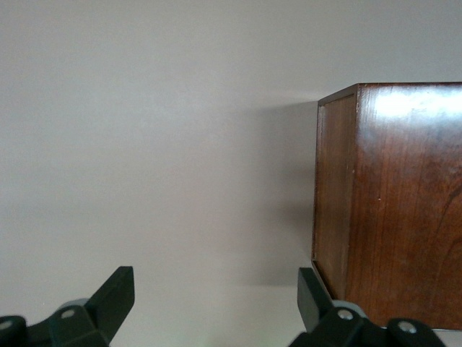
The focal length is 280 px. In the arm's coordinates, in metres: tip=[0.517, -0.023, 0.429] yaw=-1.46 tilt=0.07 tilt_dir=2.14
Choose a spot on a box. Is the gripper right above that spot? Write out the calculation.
Box: pixel (403, 203)
Spot straight below the gripper: (240, 181)
Error right in the image ≈ 0.227 m
Error up in the image ≈ -0.003 m
Image right, in the arm's axes = (cos(yaw), sin(yaw)) = (cos(-1.46), sin(-1.46)) = (0.111, -0.994)
Image up, in the arm's axes = (-sin(yaw), cos(yaw)) = (0.994, 0.111)
Move = error right × image right + error up × image up = 0.227 × (0.111, -0.994) + (-0.003) × (0.994, 0.111) = (0.022, -0.226) m
Goal = tip + move = (0.517, -0.023) + (0.022, -0.226) = (0.539, -0.249) m
Distance to move = √(0.022² + (-0.226)²) = 0.227 m
Lined up (within 0.02 m)? 0.227 ≥ 0.02, so no
